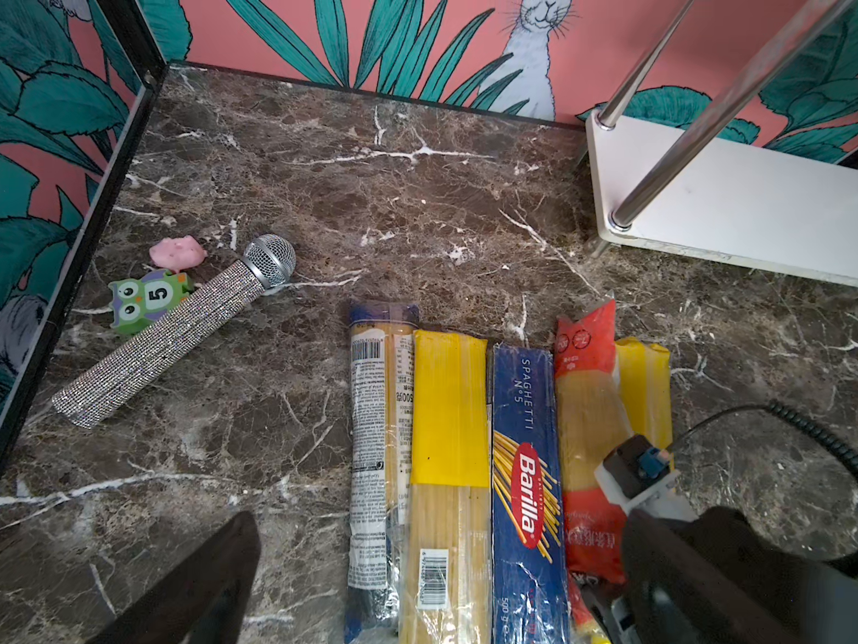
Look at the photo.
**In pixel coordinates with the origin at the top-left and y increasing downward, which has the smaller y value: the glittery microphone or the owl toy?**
The owl toy.

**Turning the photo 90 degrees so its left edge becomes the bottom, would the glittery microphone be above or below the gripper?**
Below.

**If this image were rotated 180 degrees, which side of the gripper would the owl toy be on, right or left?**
Right.

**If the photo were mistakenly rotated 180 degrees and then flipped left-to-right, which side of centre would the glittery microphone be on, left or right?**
Left.

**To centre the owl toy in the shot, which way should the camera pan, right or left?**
Left.

